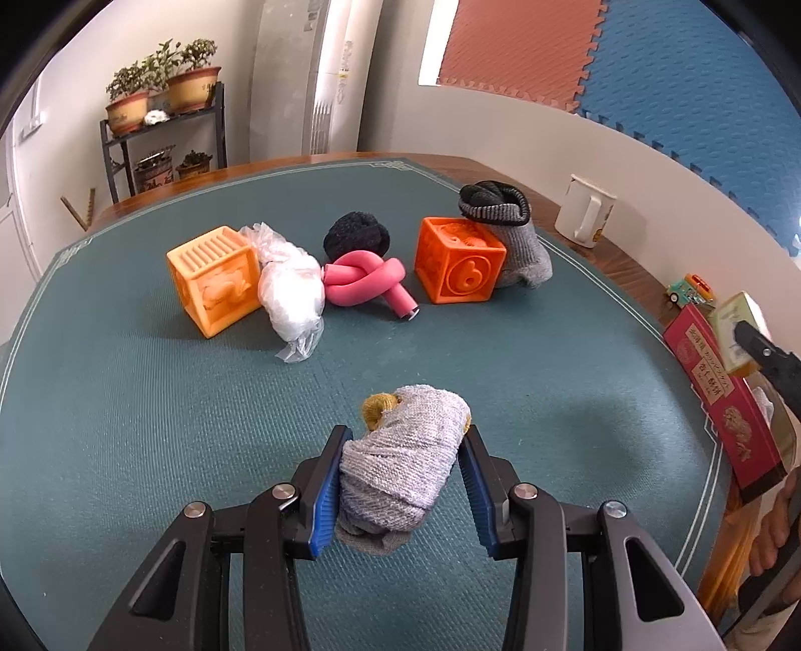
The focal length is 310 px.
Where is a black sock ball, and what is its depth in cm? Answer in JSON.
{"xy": [356, 236], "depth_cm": 22.3}
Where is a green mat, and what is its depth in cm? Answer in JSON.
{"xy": [150, 451], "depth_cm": 12.3}
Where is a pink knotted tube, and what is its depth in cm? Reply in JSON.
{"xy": [363, 288], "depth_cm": 20.0}
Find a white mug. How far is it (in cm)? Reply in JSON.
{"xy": [586, 211], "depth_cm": 35.8}
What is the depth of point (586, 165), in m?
0.466
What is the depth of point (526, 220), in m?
0.207
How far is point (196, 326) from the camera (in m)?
0.189
